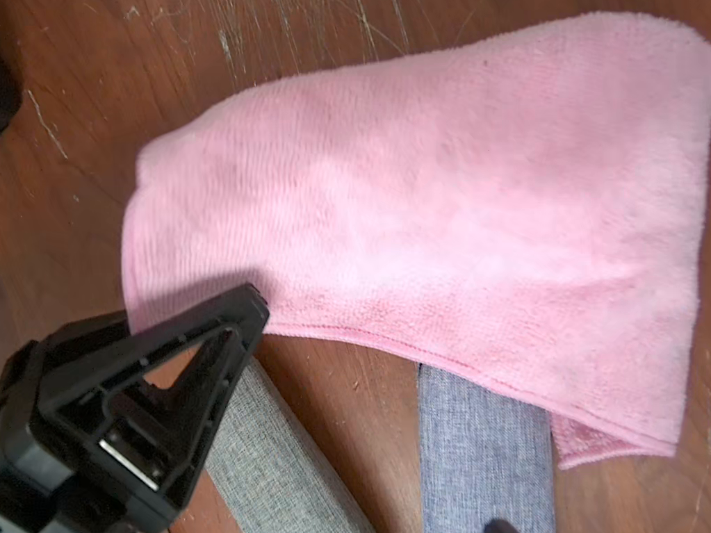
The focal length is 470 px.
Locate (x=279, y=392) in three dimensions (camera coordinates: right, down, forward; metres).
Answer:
(-0.045, 0.068, 0.263)

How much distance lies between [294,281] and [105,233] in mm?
187

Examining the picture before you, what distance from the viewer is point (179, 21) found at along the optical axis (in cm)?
26.9

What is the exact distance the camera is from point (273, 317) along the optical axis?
187 mm

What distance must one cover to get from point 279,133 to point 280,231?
3.5 centimetres

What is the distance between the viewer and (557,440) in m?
0.223

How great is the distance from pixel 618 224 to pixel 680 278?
3.3cm

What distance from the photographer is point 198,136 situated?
184mm

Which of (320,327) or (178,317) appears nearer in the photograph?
(178,317)

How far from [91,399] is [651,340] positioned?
208 mm

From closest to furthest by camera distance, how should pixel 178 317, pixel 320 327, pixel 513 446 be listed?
pixel 178 317, pixel 320 327, pixel 513 446

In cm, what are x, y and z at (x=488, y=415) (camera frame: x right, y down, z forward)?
(5.9, 6.3, 21.4)

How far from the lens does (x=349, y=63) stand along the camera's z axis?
0.800 feet

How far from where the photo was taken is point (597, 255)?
178 millimetres

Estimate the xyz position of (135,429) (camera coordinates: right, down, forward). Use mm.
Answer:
(-82, 57, 166)

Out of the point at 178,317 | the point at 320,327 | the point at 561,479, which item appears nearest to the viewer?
the point at 178,317

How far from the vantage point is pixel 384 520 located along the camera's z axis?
0.267 metres

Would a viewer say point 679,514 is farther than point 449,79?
Yes

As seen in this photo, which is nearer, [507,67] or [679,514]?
[507,67]

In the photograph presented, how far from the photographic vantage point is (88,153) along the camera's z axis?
0.298 metres

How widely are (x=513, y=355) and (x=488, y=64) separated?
10.5 centimetres

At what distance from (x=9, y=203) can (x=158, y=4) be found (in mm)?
177

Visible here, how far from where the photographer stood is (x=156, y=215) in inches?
7.13
